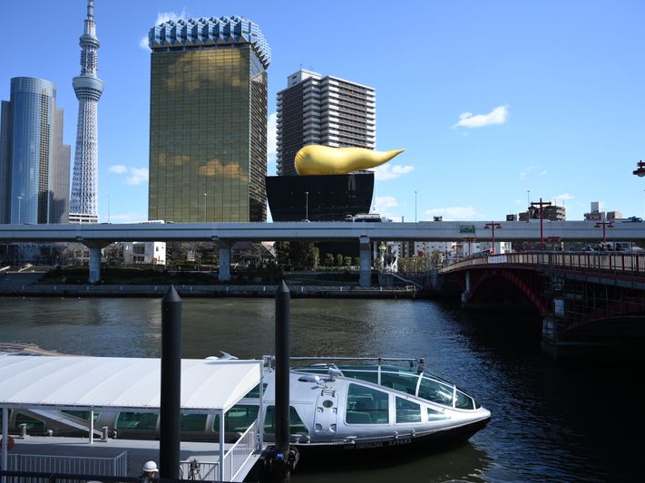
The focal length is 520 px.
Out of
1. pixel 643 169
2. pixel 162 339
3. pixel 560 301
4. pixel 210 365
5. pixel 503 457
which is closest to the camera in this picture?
pixel 162 339

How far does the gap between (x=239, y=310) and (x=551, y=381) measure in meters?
43.1

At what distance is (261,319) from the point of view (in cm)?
5331

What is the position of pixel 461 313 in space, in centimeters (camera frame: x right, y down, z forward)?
(1636, 859, 6096)

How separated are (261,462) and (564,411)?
13613 mm

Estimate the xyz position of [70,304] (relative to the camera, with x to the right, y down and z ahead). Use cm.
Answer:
(-3503, 887, 7240)

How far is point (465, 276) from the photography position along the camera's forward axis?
73554mm

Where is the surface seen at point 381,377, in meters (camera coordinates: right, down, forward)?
(1.90, 4.39, 16.68)

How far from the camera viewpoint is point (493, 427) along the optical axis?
18749mm

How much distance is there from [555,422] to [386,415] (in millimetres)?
8051

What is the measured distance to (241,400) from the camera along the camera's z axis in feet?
50.0

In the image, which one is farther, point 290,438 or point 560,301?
point 560,301

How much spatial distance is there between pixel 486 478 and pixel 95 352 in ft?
90.9

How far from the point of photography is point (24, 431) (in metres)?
13.2

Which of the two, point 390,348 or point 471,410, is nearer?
point 471,410

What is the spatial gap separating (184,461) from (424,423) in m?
7.43

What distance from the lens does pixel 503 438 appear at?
17656 mm

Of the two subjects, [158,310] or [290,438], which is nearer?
[290,438]

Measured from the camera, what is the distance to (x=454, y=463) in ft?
50.4

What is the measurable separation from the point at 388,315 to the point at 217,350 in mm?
26674

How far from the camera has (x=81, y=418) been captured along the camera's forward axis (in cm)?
1426

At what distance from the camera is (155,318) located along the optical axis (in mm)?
54823

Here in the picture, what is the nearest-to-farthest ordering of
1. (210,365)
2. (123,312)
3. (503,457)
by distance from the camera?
(210,365) < (503,457) < (123,312)
